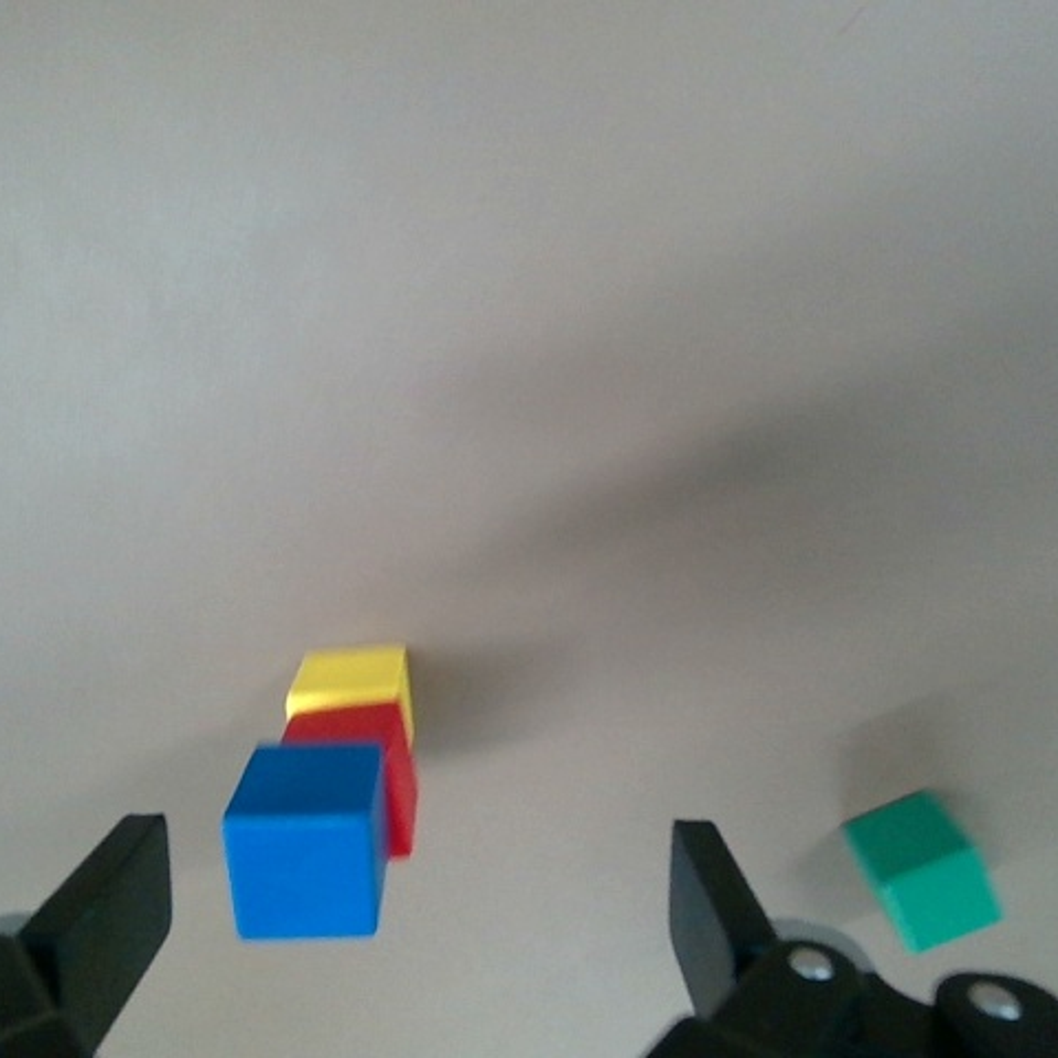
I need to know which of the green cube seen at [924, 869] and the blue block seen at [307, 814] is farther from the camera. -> The green cube, by depth.
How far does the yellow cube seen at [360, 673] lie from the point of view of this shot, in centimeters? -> 39.1 centimeters.
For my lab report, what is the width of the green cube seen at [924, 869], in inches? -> About 2.0 inches, judging by the image.
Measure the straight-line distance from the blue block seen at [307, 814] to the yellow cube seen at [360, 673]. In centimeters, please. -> approx 11.2 centimeters
